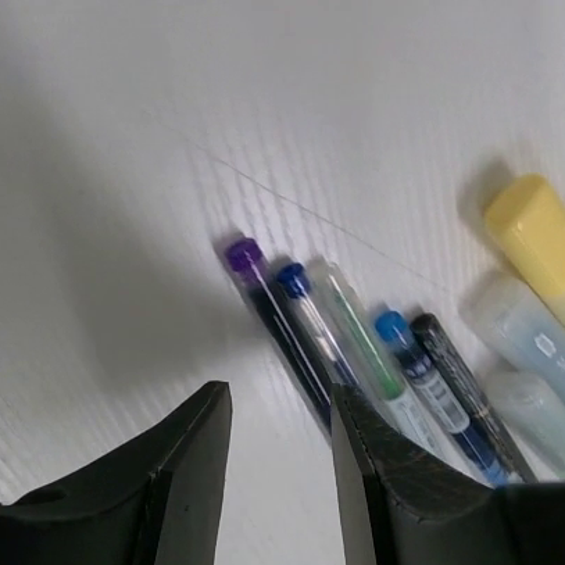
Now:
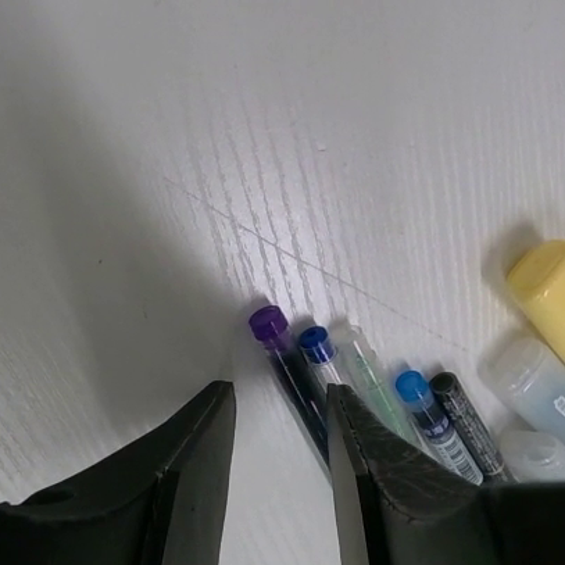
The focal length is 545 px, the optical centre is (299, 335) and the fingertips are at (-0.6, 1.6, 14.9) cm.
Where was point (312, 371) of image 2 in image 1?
[291, 307]
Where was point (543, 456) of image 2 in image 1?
[527, 393]
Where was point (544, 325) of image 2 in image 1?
[521, 261]
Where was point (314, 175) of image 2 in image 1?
[288, 112]
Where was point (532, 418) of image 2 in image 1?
[514, 357]
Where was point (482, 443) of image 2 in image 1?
[465, 383]
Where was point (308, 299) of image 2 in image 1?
[287, 234]
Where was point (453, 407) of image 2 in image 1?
[433, 346]
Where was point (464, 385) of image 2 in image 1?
[445, 325]
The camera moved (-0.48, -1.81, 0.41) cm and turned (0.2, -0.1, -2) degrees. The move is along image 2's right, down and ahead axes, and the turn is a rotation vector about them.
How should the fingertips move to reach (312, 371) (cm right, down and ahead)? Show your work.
Same point in image 1: (291, 307)
Lens distortion: small
Without the rotation = (291, 307) rotated by (-0.2, 0.1, 2) degrees = (293, 309)
Disparity in y = 309 - 371 = -62 px
Pixels from centre = 309 - 335 = -26 px
Depth = (focal length * move down - pixels from centre * move ahead) / disparity = (545 * (-1.81) - (-26) * 0.41) / (-62) = (-986.45 - (-10.66)) / (-62) = -975.79 / (-62) = 15.7 cm
Right of the camera = (x - centre x) * depth / focal length = (312 - 299) * 15.7 / 545 = 0.4 cm
Down from the camera = (y - centre y) * depth / focal length = (371 - 335) * 15.7 / 545 = 1.0 cm
Offset = (right, down, depth) - fingertips = (0.4, 1.0, 15.7) - (-0.6, 1.6, 14.9) = (1.0, -0.6, 0.8) cm
Between the fingers? maybe
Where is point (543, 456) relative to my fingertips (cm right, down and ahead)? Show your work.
Same point in image 1: (527, 393)
Lens distortion: small
Without the rotation = (527, 393) rotated by (-0.2, 0.1, 2) degrees = (526, 403)
Disparity in y = 403 - 456 = -53 px
Pixels from centre = 403 - 335 = 68 px
Depth = (focal length * move down - pixels from centre * move ahead) / disparity = (545 * (-1.81) - 68 * 0.41) / (-53) = (-986.45 - 27.88) / (-53) = -1014.33 / (-53) = 19.1 cm
Right of the camera = (x - centre x) * depth / focal length = (543 - 299) * 19.1 / 545 = 8.6 cm
Down from the camera = (y - centre y) * depth / focal length = (456 - 335) * 19.1 / 545 = 4.2 cm
Offset = (right, down, depth) - fingertips = (8.6, 4.2, 19.1) - (-0.6, 1.6, 14.9) = (9.2, 2.6, 4.2) cm
Between the fingers? no
